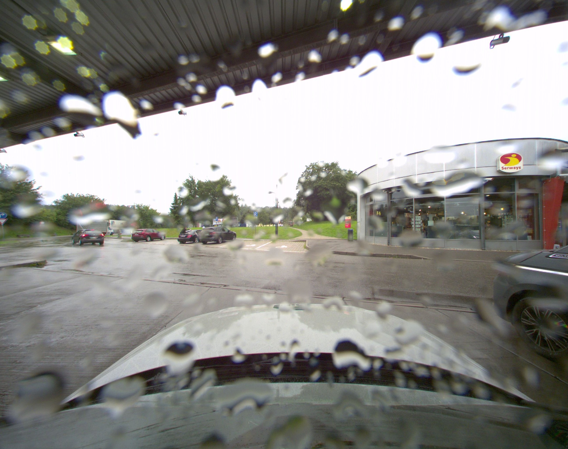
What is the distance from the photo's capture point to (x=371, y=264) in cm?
809

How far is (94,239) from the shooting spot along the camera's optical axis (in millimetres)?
21272

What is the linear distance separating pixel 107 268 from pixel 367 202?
1603 centimetres

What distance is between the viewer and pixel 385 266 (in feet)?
24.7

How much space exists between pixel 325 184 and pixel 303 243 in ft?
87.7

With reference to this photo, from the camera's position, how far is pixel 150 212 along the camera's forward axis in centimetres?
7169

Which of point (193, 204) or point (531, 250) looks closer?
point (531, 250)

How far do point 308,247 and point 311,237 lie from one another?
8.18m

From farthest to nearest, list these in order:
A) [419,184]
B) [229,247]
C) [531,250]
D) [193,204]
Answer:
[193,204]
[229,247]
[419,184]
[531,250]

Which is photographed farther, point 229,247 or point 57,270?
point 229,247

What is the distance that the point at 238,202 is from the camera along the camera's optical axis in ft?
184

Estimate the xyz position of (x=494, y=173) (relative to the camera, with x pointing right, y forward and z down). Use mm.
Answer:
(10195, 10503, -2407)

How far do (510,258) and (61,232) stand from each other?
242 feet

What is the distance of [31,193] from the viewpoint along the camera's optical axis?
135 feet

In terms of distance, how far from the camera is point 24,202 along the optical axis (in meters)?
40.3

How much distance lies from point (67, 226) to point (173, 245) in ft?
188

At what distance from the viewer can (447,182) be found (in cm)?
1190

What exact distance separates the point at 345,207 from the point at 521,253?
1518 inches

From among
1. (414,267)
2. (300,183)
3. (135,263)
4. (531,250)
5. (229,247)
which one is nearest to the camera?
(531,250)

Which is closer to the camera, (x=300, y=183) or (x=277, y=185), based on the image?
(x=277, y=185)

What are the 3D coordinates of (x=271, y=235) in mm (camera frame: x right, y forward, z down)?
(-2060, 26418, 1452)

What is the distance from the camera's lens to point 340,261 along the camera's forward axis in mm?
8708

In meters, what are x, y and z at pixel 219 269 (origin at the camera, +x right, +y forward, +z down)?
(-2.47, 7.63, 1.63)
